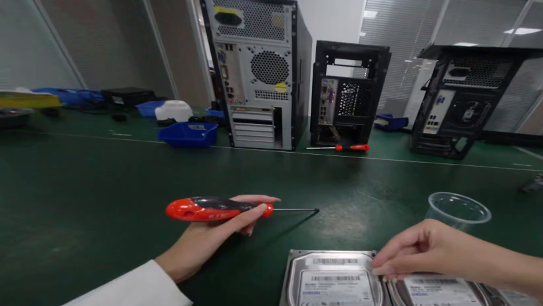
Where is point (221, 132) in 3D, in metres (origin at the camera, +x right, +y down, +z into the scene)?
(-0.150, -0.082, 0.761)

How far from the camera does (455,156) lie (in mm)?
530

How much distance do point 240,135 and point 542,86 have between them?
16.316ft

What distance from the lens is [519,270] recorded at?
0.098 m

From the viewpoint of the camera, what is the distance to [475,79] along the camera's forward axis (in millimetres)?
437

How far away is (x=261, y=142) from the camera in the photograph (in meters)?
0.645

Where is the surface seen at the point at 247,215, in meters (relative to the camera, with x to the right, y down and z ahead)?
(-0.024, 0.089, 0.232)

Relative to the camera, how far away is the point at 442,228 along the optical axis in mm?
152

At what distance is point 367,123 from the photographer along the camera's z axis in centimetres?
60.2

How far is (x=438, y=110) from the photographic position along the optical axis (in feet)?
1.665

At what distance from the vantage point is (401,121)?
886 mm

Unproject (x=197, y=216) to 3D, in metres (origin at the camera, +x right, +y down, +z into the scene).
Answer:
(-0.065, 0.079, 0.213)

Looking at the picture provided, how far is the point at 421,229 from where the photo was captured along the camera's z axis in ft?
0.538

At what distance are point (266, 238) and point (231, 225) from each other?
7.8cm

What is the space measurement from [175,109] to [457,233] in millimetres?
1015
